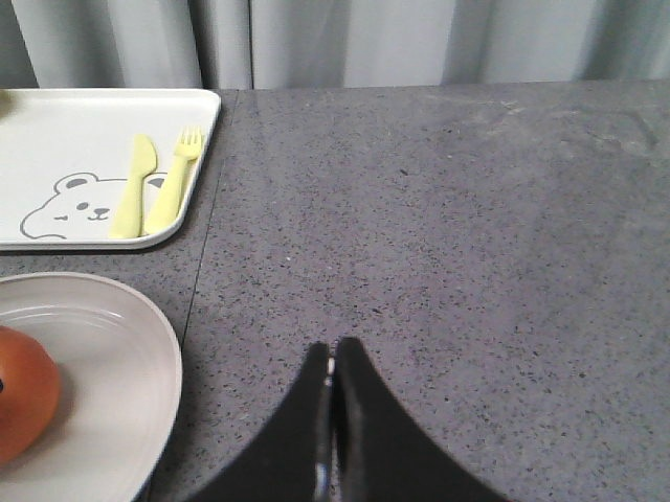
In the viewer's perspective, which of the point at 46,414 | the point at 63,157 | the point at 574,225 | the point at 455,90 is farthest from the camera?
the point at 455,90

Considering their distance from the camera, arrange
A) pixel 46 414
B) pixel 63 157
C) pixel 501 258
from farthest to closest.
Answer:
pixel 63 157, pixel 501 258, pixel 46 414

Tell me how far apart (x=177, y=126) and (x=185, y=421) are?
0.34 m

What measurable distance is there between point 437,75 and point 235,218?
34.6cm

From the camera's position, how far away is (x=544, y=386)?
0.980 ft

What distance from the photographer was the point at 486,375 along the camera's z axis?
11.96 inches

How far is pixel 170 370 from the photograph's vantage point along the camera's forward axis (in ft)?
0.92

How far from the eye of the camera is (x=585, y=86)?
2.046 feet

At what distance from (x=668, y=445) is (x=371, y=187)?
10.96 inches

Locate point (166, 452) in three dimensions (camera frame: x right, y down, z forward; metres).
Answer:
(-0.085, 0.110, 0.269)

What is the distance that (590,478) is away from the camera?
0.846ft

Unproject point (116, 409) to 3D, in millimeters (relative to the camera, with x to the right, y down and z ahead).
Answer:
(-119, 94, 286)

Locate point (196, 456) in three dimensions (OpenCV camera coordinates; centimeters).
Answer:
(-7.0, 11.2, 26.7)

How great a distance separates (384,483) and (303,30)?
598 mm

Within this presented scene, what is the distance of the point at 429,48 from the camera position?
0.61m

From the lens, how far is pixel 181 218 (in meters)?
0.40

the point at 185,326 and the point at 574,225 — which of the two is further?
the point at 574,225

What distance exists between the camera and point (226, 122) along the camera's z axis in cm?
54.7

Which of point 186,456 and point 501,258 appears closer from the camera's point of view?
point 186,456

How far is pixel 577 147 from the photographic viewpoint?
511 mm

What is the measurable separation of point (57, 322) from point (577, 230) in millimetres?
382

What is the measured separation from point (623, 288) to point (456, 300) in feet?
0.39

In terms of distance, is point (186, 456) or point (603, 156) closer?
point (186, 456)
